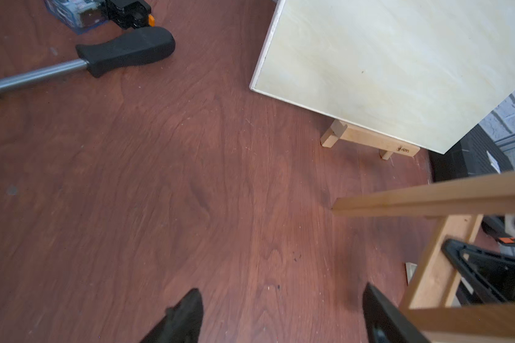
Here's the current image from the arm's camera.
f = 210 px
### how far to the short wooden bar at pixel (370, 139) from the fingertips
roughly 27.4 centimetres

